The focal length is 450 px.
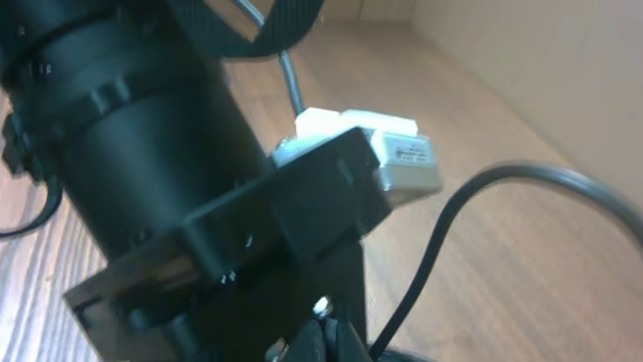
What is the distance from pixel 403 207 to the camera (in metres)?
0.457

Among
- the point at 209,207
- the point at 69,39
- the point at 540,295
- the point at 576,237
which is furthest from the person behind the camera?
the point at 576,237

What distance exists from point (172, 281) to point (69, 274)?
29.3 centimetres

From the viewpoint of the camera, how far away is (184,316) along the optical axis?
10.2 centimetres

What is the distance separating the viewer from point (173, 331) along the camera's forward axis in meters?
0.102

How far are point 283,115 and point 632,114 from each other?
1.330 feet

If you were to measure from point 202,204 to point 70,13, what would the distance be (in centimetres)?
5.7

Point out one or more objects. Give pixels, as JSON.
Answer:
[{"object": "strand", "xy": [538, 178]}]

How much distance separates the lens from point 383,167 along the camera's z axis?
0.166 meters

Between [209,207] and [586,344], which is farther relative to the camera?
[586,344]

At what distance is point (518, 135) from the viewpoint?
603mm

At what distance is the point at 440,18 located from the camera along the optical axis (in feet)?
2.579

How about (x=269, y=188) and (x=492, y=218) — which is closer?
(x=269, y=188)

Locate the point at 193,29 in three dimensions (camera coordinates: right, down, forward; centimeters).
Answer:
(-3.7, -4.4, 13.0)

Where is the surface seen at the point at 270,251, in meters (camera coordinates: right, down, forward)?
(-0.012, 0.017, 0.109)

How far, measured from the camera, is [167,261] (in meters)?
0.093

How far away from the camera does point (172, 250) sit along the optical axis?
89mm

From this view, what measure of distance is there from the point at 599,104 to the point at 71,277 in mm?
586
